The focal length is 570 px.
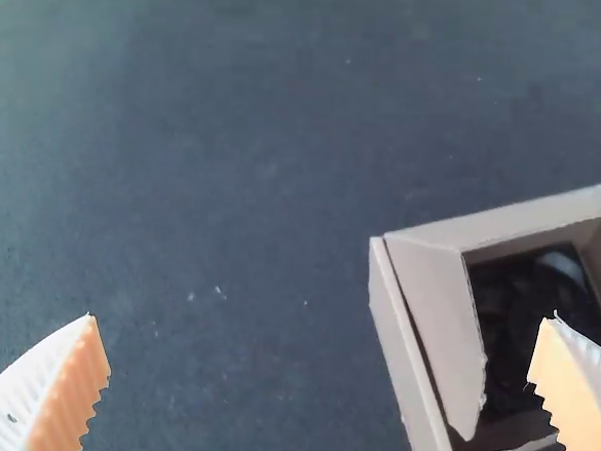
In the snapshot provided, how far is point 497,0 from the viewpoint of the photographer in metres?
0.56

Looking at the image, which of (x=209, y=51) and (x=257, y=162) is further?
(x=209, y=51)

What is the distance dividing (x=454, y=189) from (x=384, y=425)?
0.619 ft

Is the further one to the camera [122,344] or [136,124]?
[136,124]

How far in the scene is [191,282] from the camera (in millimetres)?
398

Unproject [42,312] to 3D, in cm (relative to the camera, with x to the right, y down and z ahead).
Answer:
(-20.1, 6.6, 39.3)

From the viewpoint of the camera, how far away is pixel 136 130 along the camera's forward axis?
0.48m

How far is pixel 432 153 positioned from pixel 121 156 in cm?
26.2

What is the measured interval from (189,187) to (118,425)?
0.644 feet

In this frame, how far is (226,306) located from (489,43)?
360 millimetres

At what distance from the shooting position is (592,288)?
0.35m

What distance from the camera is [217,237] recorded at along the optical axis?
0.42m

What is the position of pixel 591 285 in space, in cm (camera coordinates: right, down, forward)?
(20.4, 4.1, 35.1)

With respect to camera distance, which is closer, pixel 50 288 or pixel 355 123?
pixel 50 288

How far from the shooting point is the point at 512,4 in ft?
1.80

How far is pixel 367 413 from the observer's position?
33.8cm

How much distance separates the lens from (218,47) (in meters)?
0.54

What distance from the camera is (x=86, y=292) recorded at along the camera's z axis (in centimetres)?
40.0

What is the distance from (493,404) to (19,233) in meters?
0.40

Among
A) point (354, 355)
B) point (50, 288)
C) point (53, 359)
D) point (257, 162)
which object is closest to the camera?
point (53, 359)

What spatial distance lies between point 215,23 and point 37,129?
0.22m

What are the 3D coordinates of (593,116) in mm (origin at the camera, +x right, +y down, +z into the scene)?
(270, -103, 455)

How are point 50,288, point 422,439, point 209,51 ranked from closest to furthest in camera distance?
point 422,439 < point 50,288 < point 209,51
